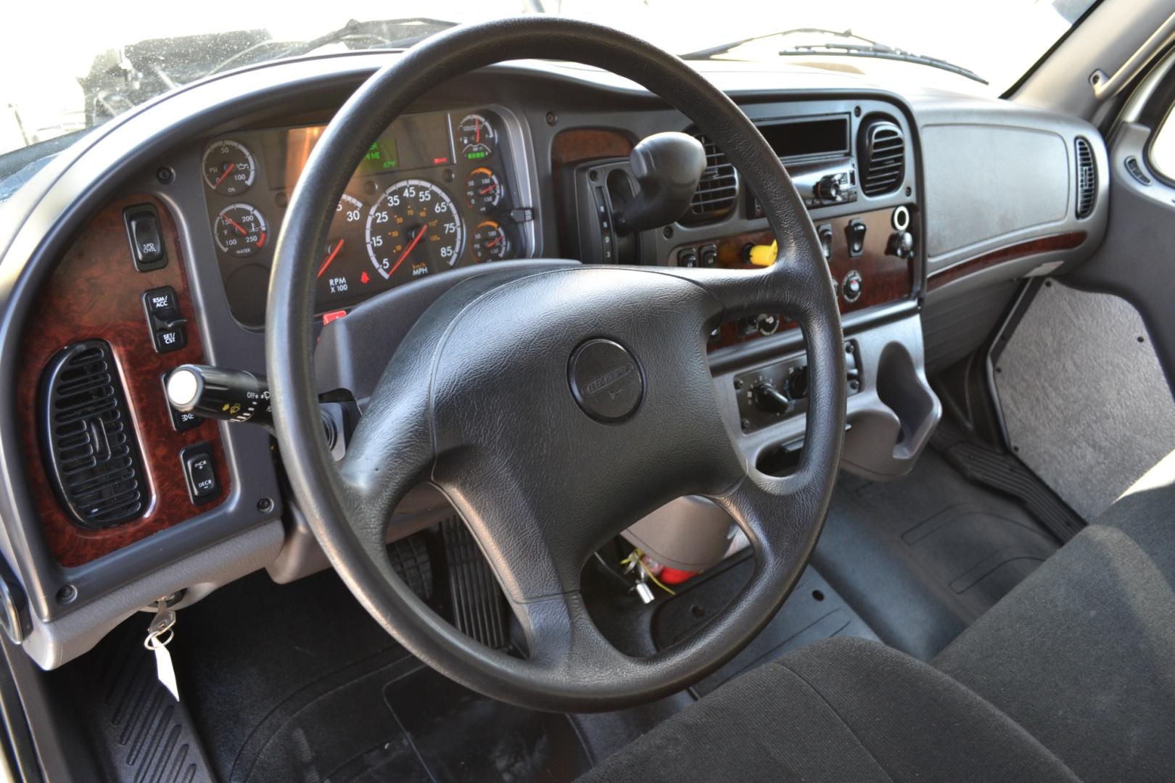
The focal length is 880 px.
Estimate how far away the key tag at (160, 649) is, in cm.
115.1
